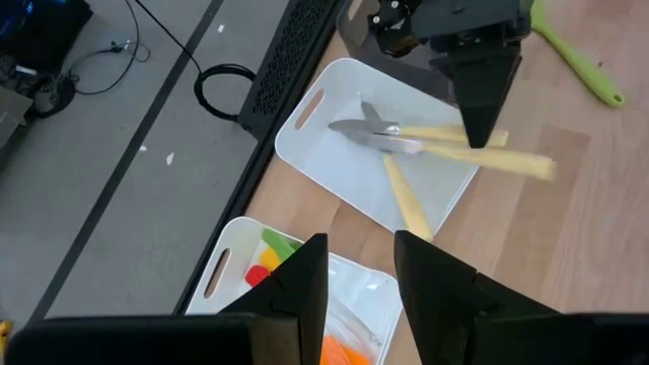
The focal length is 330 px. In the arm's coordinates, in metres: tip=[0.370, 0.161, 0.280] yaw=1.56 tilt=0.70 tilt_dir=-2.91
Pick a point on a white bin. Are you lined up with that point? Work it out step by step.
White bin: pixel (335, 173)
Spot straight below the gripper: (385, 282)
Error right in the picture ≈ -0.056 m
Error up in the picture ≈ 0.132 m
Picture right, in the arm's axes = (cos(yaw), sin(yaw)) = (cos(1.56), sin(1.56)) = (0.011, 1.000)
Picture up, in the arm's axes = (-sin(yaw), cos(yaw)) = (-1.000, 0.011)
Move = error right × picture right + error up × picture up = -0.056 × (0.011, 1.000) + 0.132 × (-1.000, 0.011) = (-0.133, -0.055) m
Goal = tip + move = (0.370, 0.161) + (-0.133, -0.055) = (0.237, 0.106) m
Distance to move = √((-0.133)² + (-0.055)²) = 0.144 m
Lined up (within 0.02 m)? 0.144 ≥ 0.02, so no
